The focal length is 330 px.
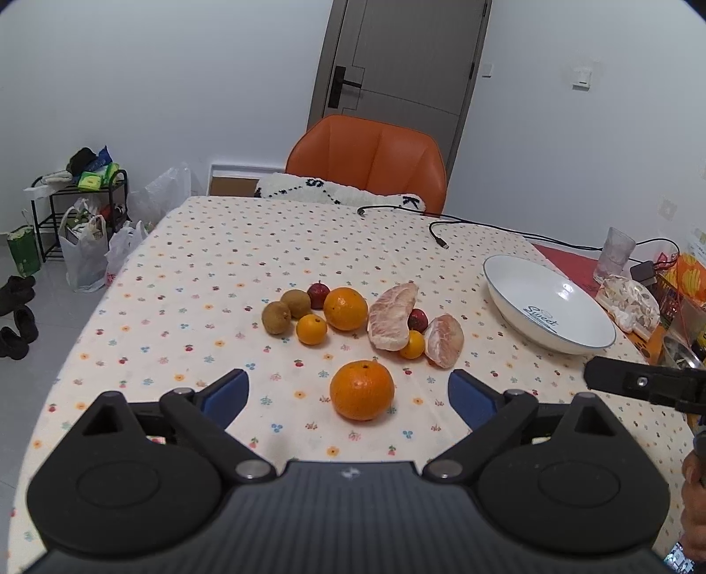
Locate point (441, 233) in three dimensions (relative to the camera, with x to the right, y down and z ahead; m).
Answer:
(0.165, -0.112, 0.574)

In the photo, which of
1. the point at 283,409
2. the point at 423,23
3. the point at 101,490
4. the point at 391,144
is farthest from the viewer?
the point at 423,23

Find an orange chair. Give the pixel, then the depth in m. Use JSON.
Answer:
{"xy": [368, 158], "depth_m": 0.944}

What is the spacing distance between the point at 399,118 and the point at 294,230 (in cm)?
147.9

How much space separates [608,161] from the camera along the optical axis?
2.631 feet

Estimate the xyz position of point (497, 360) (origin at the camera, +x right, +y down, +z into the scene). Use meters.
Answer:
(0.144, 0.063, 0.296)

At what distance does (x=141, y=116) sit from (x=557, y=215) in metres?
2.016

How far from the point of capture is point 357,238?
0.478m

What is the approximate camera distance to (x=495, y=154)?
4.640 ft

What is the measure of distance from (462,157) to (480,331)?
1.676 meters

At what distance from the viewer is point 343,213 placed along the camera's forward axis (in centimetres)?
55.9

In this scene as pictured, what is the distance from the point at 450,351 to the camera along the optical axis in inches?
10.87

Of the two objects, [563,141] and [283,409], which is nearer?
[283,409]

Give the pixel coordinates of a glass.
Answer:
(615,257)

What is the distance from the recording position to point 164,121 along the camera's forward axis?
4.387 feet

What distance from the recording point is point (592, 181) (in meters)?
0.885

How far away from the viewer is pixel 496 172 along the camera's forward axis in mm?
1423

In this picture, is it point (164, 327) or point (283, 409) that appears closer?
point (283, 409)

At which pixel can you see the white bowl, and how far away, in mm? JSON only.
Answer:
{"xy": [521, 283], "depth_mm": 429}

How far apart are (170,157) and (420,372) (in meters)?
1.763
